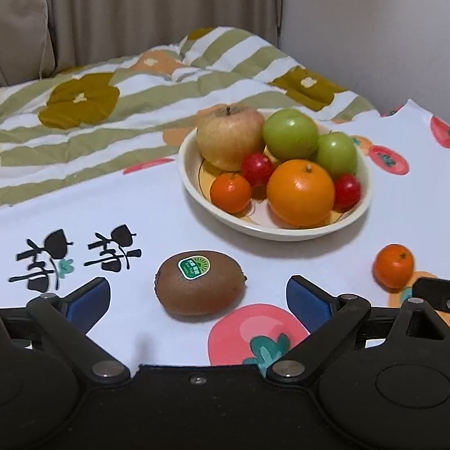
The estimated width of the brown kiwi is 0.064 m.
The distance between the lens and the brown kiwi is 0.199 m.
